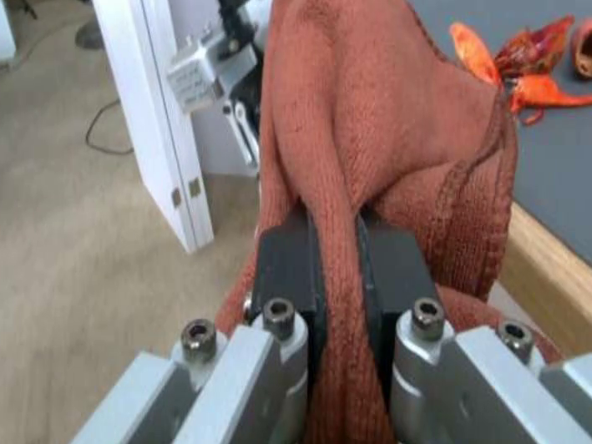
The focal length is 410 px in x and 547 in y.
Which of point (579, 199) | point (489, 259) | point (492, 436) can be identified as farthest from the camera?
point (579, 199)

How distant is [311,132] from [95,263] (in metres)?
1.38

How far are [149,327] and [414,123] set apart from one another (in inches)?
45.15

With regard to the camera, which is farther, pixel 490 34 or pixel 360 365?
pixel 490 34

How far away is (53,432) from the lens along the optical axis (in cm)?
95.8

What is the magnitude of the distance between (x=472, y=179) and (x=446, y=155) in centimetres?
1.1

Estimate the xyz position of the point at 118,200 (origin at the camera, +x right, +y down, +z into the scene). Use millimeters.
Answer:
(-666, -61, 1529)

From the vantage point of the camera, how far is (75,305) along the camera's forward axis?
1214 millimetres

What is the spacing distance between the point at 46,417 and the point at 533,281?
1.12m

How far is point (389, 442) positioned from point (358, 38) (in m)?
0.09

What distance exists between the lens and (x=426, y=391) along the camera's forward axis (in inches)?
3.32

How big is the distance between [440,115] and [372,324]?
75 mm

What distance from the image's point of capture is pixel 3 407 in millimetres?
1013

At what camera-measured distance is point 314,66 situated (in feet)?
0.43

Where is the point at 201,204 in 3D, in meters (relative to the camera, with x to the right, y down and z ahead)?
(-0.305, -0.042, 1.316)

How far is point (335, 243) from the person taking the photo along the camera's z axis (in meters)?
0.11

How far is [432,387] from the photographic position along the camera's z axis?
3.28 inches

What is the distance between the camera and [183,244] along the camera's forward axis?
4.406 feet

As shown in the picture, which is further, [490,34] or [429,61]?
[490,34]

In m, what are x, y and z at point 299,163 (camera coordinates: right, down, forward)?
(0.001, -0.013, 0.120)

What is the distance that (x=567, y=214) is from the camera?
0.599ft

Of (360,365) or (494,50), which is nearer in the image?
(360,365)

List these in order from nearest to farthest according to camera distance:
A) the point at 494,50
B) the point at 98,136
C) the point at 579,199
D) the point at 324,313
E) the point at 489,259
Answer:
the point at 324,313 < the point at 489,259 < the point at 579,199 < the point at 494,50 < the point at 98,136
